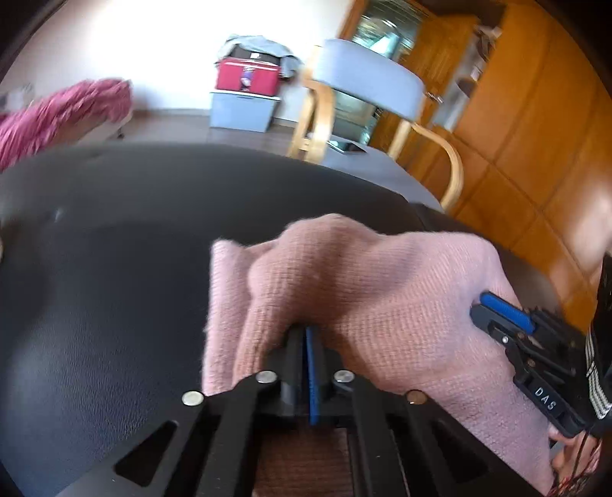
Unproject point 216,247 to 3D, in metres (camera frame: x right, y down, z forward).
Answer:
(-0.055, -0.013, 0.145)

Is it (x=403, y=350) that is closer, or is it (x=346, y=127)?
(x=403, y=350)

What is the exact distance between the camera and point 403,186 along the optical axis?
624mm

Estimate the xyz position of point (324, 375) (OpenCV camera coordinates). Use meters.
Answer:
(0.008, 0.039, 0.078)

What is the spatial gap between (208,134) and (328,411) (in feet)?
6.552

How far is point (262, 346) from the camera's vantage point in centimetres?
10.1

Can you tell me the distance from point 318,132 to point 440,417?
536mm

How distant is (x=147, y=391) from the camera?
9.7 centimetres

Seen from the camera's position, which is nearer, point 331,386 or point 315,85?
point 331,386

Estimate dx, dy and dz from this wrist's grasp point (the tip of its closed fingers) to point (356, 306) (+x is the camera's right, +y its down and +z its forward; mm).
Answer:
(32, -12, 2)

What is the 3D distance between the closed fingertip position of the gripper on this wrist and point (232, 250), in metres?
0.063

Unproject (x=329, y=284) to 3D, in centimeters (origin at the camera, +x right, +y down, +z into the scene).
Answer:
(1.6, 0.9, 12.9)

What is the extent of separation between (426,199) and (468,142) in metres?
0.860

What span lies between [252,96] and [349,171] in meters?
1.555

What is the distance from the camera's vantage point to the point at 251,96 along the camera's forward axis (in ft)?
4.896

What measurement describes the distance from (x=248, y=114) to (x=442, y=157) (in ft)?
5.082

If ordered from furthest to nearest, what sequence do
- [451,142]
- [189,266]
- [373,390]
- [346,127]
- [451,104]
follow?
[346,127] > [451,104] > [451,142] > [189,266] > [373,390]

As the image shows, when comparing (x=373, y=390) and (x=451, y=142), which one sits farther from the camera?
(x=451, y=142)

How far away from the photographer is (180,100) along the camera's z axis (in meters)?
1.651

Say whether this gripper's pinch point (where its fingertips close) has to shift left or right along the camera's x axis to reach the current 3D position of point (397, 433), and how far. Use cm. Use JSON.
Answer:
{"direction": "right", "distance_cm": 3.2}

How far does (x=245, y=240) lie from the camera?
0.191 m

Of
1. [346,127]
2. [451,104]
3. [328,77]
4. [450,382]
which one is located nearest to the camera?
[450,382]

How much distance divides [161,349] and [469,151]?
5.033 ft

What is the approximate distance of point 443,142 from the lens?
2.092ft

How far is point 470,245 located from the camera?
171mm

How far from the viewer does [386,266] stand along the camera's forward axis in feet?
0.474

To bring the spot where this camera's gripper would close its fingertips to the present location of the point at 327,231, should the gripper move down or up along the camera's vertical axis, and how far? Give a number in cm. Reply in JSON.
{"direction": "up", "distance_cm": 5.7}
